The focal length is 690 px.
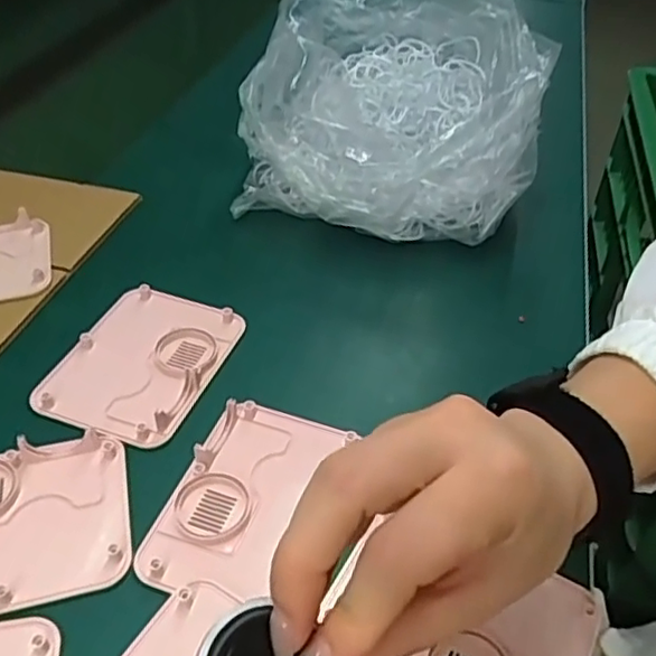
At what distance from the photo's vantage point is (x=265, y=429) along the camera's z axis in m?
0.430

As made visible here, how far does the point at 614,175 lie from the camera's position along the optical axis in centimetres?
69.1

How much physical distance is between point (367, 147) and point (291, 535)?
0.404m

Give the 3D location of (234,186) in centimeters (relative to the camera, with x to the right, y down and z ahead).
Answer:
(-8.1, -12.4, 60.3)

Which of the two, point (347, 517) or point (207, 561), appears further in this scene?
point (207, 561)

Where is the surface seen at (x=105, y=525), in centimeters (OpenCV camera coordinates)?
(-11.9, 10.6, 38.0)

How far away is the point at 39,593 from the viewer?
35.2 cm

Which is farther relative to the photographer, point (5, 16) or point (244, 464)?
point (5, 16)

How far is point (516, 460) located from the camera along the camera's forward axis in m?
0.198

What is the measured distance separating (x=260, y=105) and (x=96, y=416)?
1.003ft

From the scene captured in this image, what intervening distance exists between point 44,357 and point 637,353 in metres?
0.364

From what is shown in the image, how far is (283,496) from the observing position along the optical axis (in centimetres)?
39.5

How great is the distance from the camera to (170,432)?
42.8 cm

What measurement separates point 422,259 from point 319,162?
0.394ft

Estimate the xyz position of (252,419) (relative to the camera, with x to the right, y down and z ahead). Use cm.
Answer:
(-4.7, 5.7, 43.6)

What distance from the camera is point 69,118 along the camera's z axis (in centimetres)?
115.1

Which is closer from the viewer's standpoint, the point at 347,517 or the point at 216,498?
the point at 347,517

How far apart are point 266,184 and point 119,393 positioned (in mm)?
238

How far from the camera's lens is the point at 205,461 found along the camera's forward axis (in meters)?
0.400

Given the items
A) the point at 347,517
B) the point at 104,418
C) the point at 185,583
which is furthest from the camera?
the point at 104,418

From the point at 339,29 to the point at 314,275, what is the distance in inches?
10.31

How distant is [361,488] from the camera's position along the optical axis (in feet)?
0.623

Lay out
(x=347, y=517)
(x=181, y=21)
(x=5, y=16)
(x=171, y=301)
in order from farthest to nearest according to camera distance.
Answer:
(x=181, y=21) > (x=5, y=16) > (x=171, y=301) > (x=347, y=517)
